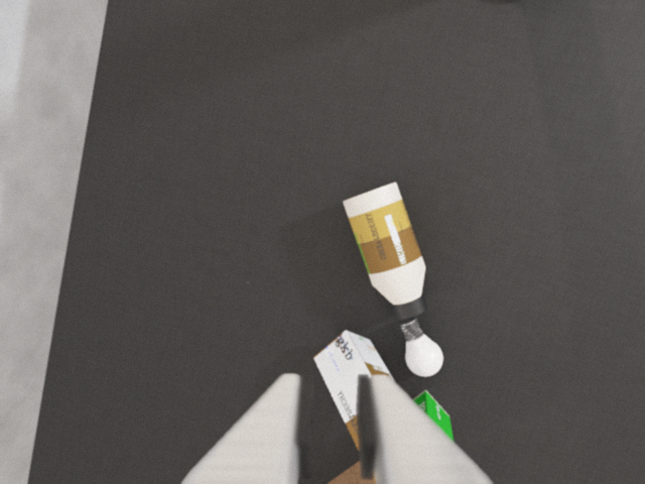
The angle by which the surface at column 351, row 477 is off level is 77 degrees.
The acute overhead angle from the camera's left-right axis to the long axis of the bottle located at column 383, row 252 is 70 degrees.
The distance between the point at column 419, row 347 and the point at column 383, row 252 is 9.6 centimetres.
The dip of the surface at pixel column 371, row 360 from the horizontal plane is 90 degrees.
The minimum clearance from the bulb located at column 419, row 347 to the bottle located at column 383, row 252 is 0.8 centimetres.
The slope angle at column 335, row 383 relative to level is 38 degrees.
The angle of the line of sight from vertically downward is 13 degrees.
